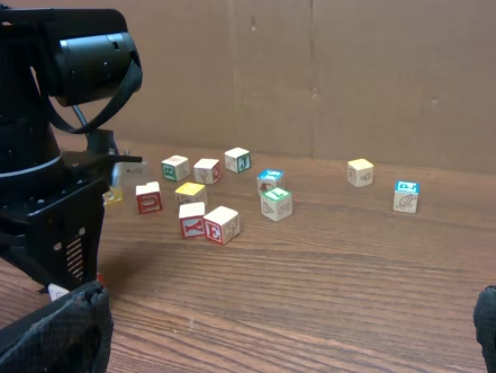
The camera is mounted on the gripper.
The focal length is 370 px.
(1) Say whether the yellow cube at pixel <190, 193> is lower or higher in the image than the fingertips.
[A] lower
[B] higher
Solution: [B] higher
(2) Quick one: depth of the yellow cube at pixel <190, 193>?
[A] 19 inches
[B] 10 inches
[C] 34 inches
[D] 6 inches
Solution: [A] 19 inches
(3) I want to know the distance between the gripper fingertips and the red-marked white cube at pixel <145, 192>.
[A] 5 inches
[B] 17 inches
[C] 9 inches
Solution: [B] 17 inches
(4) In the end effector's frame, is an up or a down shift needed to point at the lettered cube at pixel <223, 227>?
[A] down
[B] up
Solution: [A] down
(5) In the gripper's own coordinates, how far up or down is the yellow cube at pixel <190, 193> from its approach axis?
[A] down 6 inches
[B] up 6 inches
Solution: [A] down 6 inches
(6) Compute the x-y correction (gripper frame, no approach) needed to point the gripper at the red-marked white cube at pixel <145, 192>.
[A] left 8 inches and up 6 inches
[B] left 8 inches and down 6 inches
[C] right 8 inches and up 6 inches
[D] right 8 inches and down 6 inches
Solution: [B] left 8 inches and down 6 inches
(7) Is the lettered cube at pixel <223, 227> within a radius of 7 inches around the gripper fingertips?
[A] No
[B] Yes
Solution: [A] No
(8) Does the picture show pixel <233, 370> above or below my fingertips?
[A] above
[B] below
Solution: [B] below
